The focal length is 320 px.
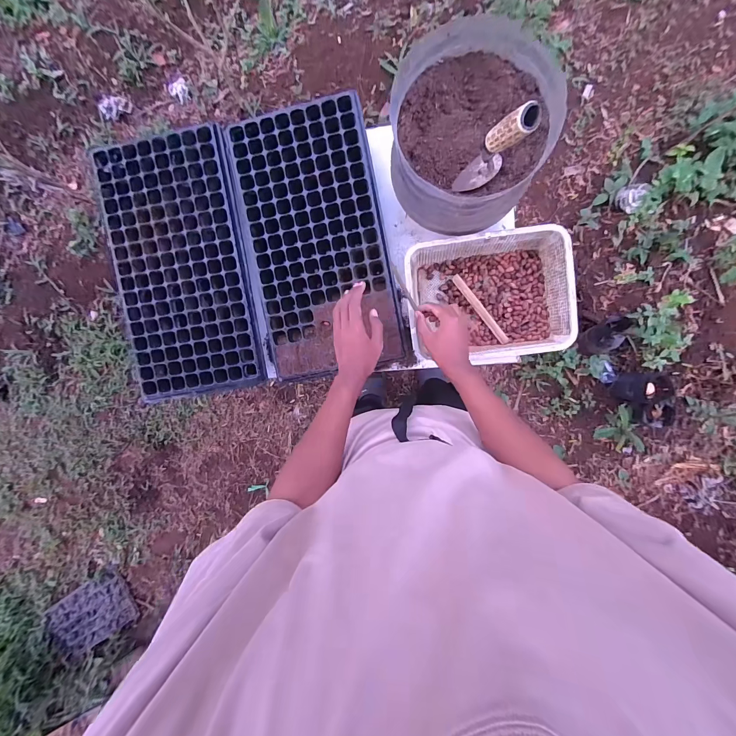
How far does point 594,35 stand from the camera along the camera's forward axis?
1238 millimetres

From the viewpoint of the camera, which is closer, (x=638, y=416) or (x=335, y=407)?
(x=335, y=407)

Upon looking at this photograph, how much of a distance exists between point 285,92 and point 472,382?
1.456m

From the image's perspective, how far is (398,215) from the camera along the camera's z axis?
66.3 cm

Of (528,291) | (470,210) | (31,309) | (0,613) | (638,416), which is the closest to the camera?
(470,210)

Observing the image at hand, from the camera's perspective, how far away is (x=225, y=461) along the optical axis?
1.577 meters

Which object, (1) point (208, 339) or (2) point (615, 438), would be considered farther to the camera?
(2) point (615, 438)

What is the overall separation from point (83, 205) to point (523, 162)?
5.952ft

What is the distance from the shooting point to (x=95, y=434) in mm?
1642

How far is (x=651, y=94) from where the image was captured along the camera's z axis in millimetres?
1251

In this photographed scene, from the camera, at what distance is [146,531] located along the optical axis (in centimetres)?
166.3

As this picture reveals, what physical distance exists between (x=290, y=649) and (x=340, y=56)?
5.726ft

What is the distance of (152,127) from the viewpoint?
1.493 meters

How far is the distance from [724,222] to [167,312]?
5.870 feet

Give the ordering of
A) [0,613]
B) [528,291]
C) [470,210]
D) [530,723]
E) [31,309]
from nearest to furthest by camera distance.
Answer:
1. [530,723]
2. [470,210]
3. [528,291]
4. [31,309]
5. [0,613]

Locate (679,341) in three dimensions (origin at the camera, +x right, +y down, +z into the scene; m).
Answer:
(1.083, -0.092, 1.125)

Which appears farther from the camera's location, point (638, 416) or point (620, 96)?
point (620, 96)

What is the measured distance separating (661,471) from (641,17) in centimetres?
176.7

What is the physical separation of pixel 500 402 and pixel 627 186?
49.74 inches

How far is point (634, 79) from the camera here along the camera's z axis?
1.257m

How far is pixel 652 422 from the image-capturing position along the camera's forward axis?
1.122 m

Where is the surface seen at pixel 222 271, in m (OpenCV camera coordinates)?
(-0.297, -0.197, 0.660)

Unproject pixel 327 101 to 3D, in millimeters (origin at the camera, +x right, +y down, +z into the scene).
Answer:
(-78, -514, 626)
